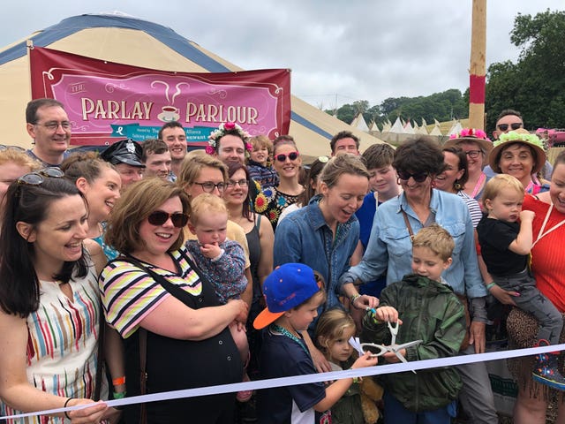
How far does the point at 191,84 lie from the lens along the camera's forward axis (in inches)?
297

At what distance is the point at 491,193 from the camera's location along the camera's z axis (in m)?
2.96

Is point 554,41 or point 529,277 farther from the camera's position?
point 554,41

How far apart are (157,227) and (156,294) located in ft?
1.10

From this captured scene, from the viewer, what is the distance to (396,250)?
2.95 metres

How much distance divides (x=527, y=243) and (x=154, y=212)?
2.32 meters

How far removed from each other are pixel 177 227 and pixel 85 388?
865mm

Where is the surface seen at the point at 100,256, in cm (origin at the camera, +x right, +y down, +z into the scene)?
(-99, 24, 229)

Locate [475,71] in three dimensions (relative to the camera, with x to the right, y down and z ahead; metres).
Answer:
(3.58, -2.61, 7.81)

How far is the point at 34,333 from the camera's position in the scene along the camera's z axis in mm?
1790

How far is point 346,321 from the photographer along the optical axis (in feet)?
8.92

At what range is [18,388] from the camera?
1737 mm

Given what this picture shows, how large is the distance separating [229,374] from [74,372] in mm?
709

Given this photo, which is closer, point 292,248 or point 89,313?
point 89,313

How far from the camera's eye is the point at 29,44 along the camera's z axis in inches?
228

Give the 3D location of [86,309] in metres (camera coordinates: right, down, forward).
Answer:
(-0.93, 0.46, 2.00)

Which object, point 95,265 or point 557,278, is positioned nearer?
point 95,265

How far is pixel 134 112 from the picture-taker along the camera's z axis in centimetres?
725

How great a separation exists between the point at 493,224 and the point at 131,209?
236cm

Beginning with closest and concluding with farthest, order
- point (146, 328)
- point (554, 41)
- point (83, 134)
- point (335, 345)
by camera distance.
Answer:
point (146, 328), point (335, 345), point (83, 134), point (554, 41)

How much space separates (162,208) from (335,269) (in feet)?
4.48

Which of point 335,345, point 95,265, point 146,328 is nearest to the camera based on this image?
point 146,328

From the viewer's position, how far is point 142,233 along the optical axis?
204cm
